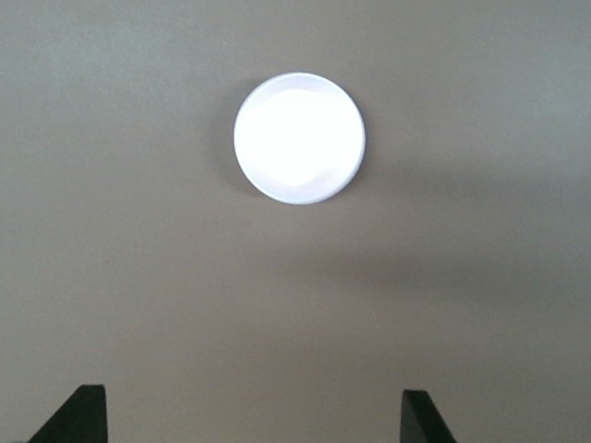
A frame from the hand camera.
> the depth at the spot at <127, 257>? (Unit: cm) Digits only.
53.6
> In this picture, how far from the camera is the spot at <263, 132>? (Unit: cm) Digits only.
49.3
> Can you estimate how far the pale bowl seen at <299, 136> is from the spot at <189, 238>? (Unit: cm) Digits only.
15.9
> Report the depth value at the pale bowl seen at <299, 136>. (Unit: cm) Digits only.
49.8
